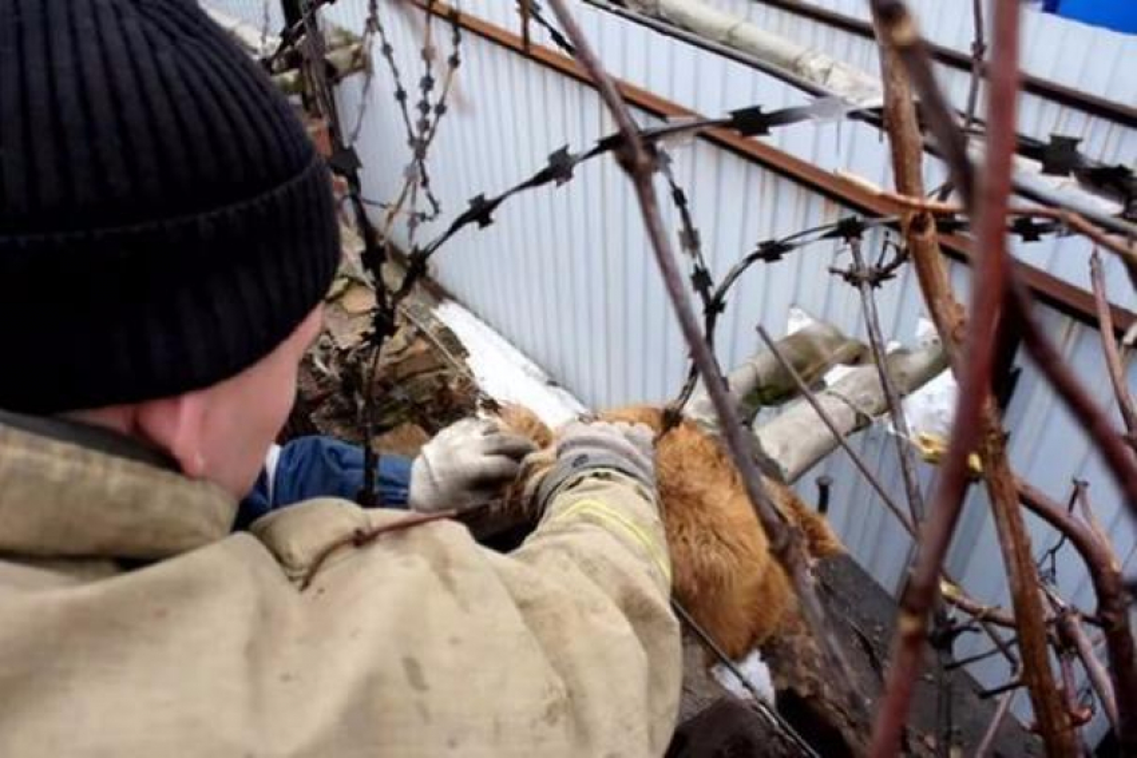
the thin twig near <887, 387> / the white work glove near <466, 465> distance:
0.5 m
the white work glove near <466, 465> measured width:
0.1 m
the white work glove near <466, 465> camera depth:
1.5 m
